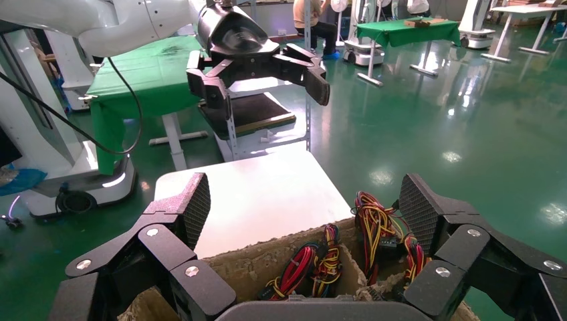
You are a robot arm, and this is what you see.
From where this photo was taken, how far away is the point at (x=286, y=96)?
136.7 in
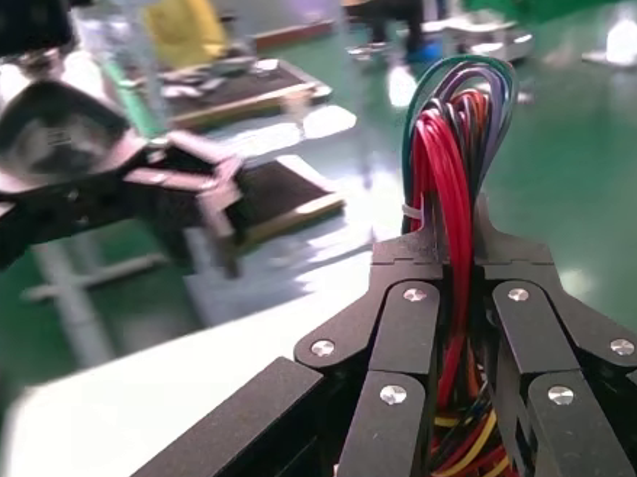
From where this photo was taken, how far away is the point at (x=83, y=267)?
103.9 in
